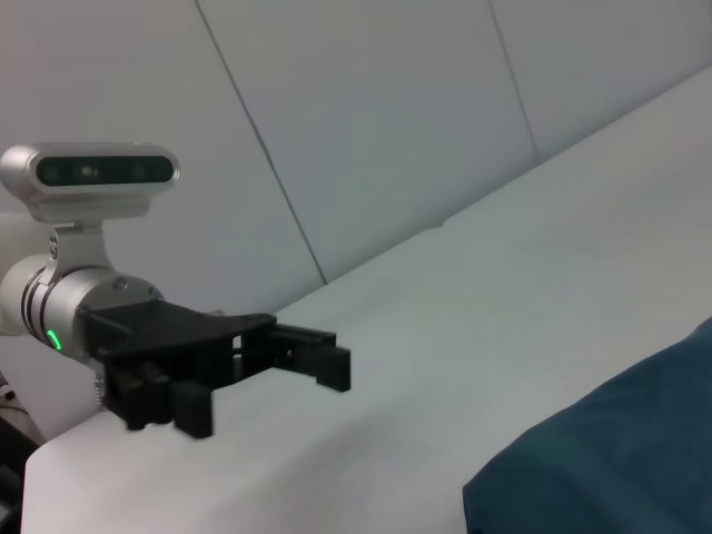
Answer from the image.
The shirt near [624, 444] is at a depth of 41.3 centimetres.
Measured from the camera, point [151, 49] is 80.4 centimetres away.
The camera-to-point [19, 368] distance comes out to 82.9 centimetres.
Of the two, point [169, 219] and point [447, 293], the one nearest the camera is point [447, 293].
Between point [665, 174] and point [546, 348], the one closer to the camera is point [546, 348].
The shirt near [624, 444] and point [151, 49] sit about 67.3 centimetres from each other.
